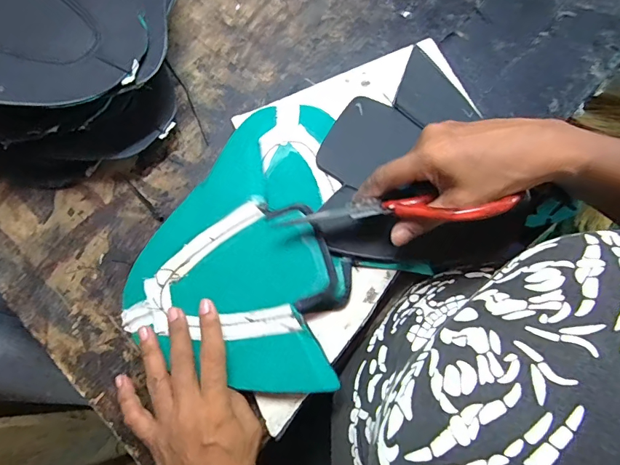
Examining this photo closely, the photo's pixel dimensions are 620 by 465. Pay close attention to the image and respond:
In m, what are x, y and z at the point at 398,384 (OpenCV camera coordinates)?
(0.053, 0.091, 0.244)

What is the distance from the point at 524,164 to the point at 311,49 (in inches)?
10.62

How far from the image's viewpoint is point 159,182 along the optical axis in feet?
1.344

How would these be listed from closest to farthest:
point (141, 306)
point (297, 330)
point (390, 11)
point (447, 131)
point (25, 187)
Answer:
point (447, 131), point (297, 330), point (141, 306), point (25, 187), point (390, 11)

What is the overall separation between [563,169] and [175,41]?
1.320ft

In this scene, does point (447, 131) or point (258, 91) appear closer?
point (447, 131)

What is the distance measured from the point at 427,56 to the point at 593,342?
1.007 ft

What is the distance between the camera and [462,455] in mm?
192

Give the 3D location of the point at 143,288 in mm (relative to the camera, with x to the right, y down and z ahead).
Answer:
(-151, 51, 371)

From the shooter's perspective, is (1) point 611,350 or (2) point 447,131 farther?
(2) point 447,131

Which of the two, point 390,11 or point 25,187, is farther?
point 390,11

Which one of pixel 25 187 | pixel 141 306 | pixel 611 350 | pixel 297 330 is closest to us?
pixel 611 350

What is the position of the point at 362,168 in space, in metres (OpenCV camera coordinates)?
(0.049, -0.059, 0.375)

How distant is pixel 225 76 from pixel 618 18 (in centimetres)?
43.2

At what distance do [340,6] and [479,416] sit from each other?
43.1cm

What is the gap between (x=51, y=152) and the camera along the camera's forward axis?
37.3cm

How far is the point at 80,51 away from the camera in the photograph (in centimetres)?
33.7

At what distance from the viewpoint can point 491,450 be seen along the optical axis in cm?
18.9

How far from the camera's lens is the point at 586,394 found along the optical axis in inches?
7.32

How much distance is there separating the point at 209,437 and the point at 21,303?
0.233 meters

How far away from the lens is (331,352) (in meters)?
0.343

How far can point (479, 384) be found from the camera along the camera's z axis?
0.683ft

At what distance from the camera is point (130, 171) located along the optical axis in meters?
0.412
